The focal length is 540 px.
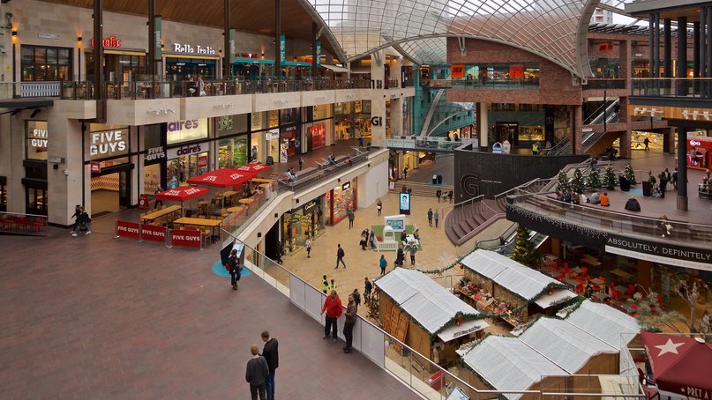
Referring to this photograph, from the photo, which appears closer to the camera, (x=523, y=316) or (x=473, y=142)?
(x=523, y=316)

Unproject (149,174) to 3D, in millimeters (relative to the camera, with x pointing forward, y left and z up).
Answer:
(36273, 13746, 1700)

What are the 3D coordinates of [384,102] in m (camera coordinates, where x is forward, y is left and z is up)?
(63.51, -3.39, 11.63)

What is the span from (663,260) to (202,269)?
18927 mm

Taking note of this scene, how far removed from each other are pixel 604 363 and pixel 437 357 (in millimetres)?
5197

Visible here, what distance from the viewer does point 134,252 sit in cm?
2292

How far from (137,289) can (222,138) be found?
26860 mm

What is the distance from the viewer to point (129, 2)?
3740cm

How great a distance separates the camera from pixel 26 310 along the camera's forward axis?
55.3 feet

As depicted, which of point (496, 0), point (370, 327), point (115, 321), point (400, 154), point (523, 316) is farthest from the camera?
point (400, 154)

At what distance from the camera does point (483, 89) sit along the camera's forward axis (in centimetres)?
5259

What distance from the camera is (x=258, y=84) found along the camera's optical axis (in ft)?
133

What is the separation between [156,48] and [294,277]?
67.4 ft

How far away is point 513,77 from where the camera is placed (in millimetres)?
52547

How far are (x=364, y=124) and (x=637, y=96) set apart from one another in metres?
50.2

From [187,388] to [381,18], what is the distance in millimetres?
55269

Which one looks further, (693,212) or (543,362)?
(693,212)

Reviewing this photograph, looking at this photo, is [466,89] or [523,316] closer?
[523,316]

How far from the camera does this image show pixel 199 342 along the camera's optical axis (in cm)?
1481

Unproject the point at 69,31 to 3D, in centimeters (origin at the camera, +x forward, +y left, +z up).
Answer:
(3232, 1711, 1011)

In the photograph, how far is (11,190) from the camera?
29.6 meters

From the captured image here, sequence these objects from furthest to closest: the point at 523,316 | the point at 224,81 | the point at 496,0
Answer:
the point at 496,0 → the point at 224,81 → the point at 523,316
